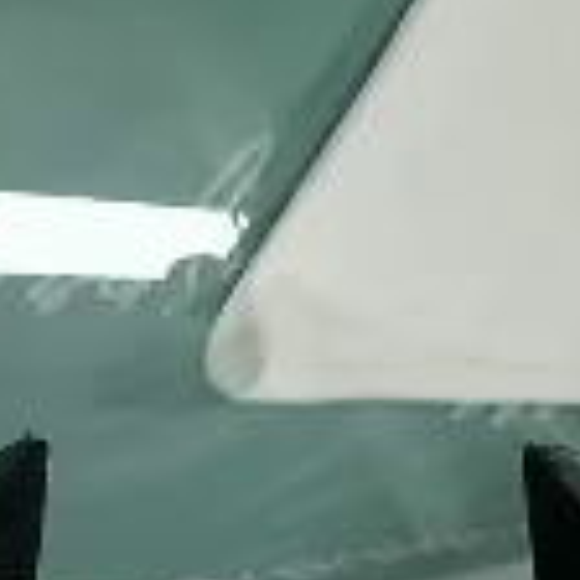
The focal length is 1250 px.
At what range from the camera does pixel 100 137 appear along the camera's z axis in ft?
0.708

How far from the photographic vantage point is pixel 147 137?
0.725ft

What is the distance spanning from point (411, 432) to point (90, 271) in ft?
0.417

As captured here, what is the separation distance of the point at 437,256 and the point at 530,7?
2.51 inches

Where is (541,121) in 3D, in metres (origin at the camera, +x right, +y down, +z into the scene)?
(0.056, -0.038, 0.277)

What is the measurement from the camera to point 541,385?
35.3 centimetres

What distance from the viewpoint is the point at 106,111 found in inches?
8.39

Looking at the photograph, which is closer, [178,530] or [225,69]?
[225,69]

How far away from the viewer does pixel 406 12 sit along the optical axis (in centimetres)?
23.5

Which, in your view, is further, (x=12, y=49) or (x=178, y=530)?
(x=178, y=530)

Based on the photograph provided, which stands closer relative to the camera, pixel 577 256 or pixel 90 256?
pixel 90 256

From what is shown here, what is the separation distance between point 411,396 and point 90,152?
0.133 meters

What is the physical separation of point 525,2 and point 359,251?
2.48 inches

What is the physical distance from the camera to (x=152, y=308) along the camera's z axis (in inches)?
9.82

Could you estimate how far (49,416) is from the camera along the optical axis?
25.4 centimetres

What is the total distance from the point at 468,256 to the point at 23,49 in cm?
13.4

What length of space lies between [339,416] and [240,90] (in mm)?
110

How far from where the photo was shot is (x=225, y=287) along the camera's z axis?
0.842 feet

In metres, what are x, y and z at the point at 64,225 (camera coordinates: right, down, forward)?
(-0.040, -0.012, 0.224)

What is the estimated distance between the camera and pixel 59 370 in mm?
247

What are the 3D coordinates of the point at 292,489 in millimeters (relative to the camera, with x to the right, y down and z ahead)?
(1, 51, 318)
